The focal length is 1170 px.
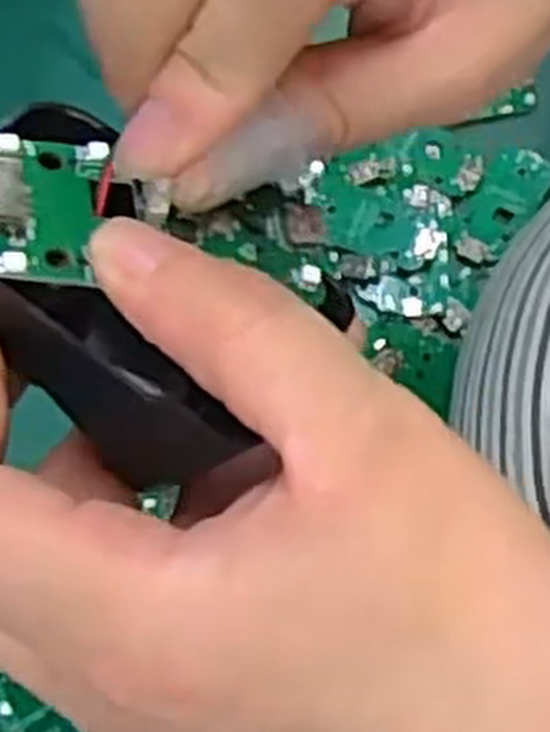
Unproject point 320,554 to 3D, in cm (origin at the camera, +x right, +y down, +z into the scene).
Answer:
(0.6, 2.5, 16.1)

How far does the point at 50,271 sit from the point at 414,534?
0.070m

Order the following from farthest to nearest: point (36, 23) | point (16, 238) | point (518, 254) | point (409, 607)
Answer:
point (36, 23) > point (518, 254) > point (16, 238) > point (409, 607)

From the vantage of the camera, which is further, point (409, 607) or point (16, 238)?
point (16, 238)

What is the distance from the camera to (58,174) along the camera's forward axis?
19.6 centimetres

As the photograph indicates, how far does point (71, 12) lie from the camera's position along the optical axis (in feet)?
2.014

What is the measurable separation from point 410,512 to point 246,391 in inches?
1.16

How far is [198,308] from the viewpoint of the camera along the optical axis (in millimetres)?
175

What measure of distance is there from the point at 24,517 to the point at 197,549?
24mm

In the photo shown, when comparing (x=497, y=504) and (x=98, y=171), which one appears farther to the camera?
(x=98, y=171)

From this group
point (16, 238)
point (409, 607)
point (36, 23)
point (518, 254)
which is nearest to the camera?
point (409, 607)

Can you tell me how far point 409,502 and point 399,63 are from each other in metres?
0.080

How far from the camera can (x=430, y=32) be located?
20.3cm

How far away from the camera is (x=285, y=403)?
0.559ft

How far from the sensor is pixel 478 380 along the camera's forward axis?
393 mm

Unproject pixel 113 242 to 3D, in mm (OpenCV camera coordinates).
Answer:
(-25, -20, 184)

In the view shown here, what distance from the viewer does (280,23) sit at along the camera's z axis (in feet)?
0.564

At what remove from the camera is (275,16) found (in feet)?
0.562

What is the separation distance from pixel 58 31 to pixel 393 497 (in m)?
0.498

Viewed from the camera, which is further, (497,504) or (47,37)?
(47,37)

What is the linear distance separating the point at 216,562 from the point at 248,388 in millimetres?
27

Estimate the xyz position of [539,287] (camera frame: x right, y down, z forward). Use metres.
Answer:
(0.086, -0.026, 0.378)

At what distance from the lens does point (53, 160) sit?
0.649 feet
